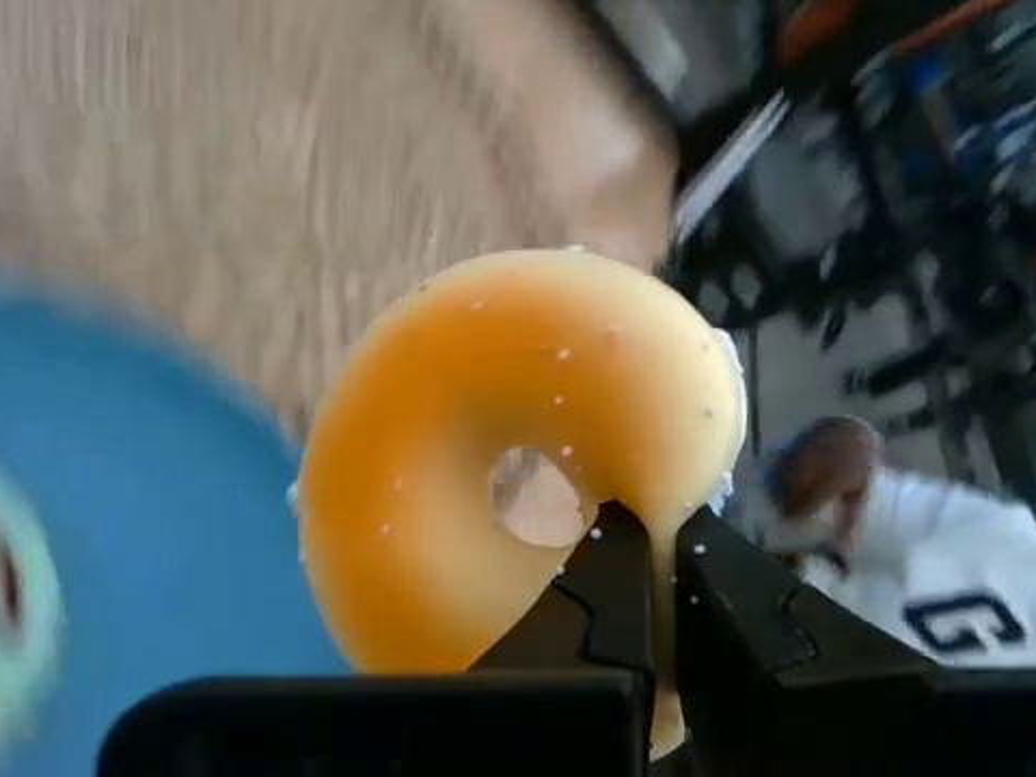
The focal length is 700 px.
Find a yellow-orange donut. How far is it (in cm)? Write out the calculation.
Pixel: (542, 352)
Edges: (303, 472), (736, 447)
Span in the image = √((736 − 303)² + (472 − 447)²) = 434 px
Real span ≈ 6.8 cm
Distance from the camera = focal length × real span / span in the image = 700 × 6.8 / 434 = 11.0 cm
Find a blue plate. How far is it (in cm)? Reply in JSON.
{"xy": [150, 462], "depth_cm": 19.8}
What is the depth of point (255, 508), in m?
0.212
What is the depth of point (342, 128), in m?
0.323
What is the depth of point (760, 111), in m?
0.627
